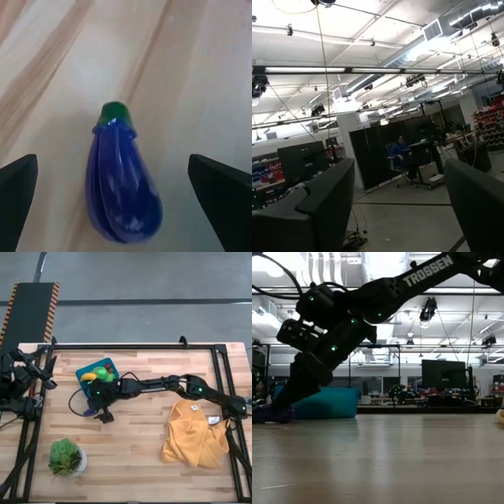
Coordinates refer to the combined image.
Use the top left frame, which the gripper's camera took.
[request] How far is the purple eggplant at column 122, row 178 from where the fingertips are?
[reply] 0.8 centimetres
